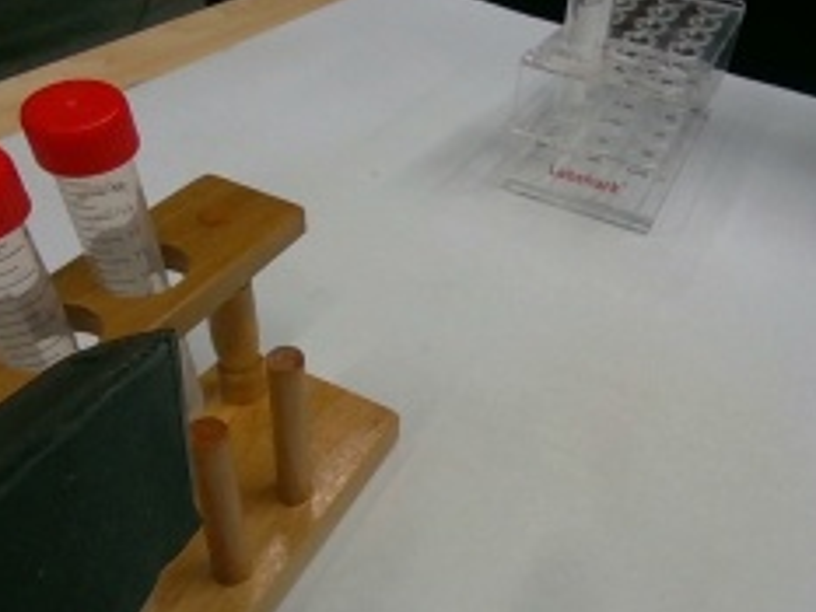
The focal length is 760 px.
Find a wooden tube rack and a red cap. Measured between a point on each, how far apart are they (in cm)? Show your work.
Wooden tube rack: pixel (229, 225), depth ≈ 20.7 cm
Red cap: pixel (71, 113), depth ≈ 15.2 cm
Offset across the image ≈ 2.0 cm
Depth offset = 20.7 − 15.2 = 5.5 cm
Total distance = √(offset across the image² + depth offset²) = √(2.0² + 5.5²) = 5.9 cm
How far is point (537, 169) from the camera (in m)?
0.399
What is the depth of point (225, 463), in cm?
17.4
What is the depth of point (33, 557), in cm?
6.2
